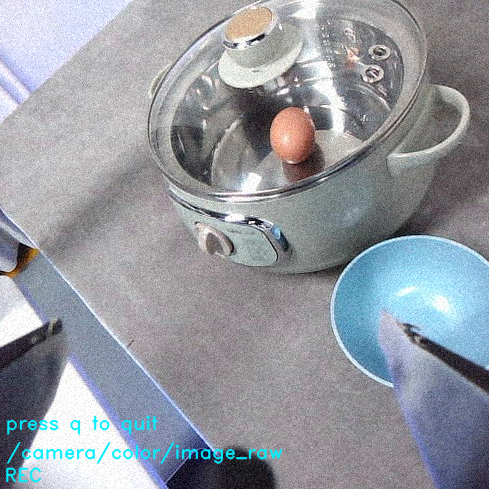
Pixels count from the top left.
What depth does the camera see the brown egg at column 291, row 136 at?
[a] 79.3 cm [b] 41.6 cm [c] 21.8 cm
b

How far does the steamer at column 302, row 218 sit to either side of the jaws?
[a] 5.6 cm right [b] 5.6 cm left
a

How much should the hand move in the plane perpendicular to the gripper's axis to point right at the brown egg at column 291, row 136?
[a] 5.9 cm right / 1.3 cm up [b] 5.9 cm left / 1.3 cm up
a

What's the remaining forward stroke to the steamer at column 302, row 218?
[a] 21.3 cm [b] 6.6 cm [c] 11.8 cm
a

